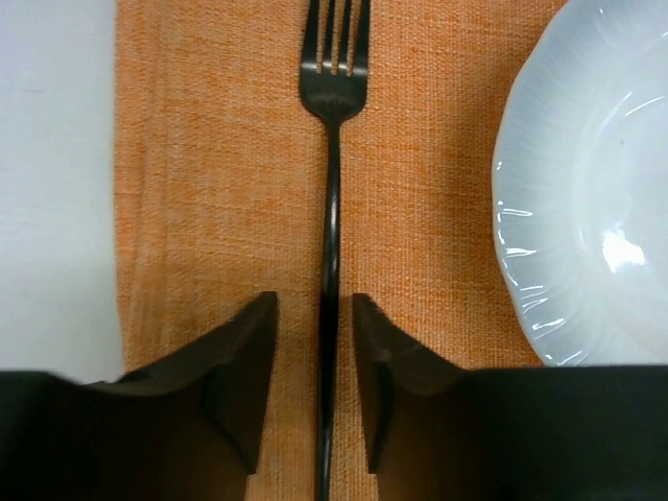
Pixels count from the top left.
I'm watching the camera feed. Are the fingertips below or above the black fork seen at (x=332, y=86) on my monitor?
Below.
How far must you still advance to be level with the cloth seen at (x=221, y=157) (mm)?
46 mm.
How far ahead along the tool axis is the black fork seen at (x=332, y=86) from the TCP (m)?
0.069 m.
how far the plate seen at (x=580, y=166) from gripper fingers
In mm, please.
107 mm.
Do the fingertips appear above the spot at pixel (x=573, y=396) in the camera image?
Yes.
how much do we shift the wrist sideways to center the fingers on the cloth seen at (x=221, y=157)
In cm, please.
Left: 3.8 cm.
